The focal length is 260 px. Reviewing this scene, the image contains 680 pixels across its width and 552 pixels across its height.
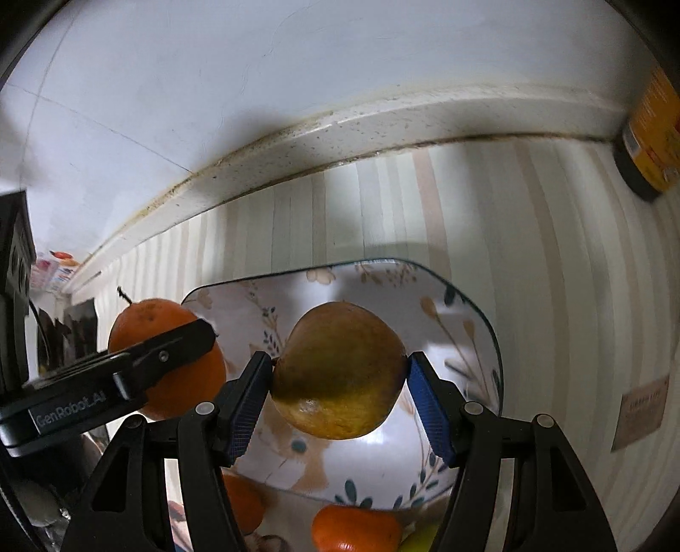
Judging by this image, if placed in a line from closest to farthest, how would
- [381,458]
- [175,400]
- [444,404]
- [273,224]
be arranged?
[444,404], [175,400], [381,458], [273,224]

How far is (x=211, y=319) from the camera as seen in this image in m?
0.218

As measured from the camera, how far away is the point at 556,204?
0.435ft

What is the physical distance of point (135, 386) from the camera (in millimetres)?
93

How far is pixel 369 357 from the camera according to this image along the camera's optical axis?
97 millimetres

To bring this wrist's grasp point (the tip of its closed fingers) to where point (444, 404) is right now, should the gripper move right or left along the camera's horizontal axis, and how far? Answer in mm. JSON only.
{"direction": "right", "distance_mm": 34}

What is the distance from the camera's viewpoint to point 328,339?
0.327 feet

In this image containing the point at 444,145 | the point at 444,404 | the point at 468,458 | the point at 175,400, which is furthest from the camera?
the point at 444,145

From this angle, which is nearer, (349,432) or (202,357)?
(349,432)

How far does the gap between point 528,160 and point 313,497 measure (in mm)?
292

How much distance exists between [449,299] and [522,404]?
0.300 ft

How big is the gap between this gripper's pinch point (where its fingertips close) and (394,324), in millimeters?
49

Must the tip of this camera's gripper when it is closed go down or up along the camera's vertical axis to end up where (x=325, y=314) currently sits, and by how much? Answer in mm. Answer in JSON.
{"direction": "up", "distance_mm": 26}

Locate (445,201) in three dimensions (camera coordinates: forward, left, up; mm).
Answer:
(166, -76, 61)

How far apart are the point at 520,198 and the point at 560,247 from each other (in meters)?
0.045

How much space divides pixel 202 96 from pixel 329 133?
9.9 centimetres

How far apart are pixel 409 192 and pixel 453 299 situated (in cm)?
8.9

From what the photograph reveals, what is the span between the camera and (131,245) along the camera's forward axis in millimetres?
324

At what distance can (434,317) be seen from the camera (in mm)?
145

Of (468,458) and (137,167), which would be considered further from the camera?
(137,167)

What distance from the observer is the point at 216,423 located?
66mm

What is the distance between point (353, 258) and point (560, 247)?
15.2cm

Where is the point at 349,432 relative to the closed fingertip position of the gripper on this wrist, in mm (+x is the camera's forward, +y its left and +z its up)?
(-31, -4, -23)

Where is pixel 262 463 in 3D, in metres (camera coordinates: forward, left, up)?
(0.173, 0.061, -0.141)

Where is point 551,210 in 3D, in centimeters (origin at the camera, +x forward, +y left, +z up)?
(13.4, -15.1, 5.6)

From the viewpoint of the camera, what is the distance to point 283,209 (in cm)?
21.8
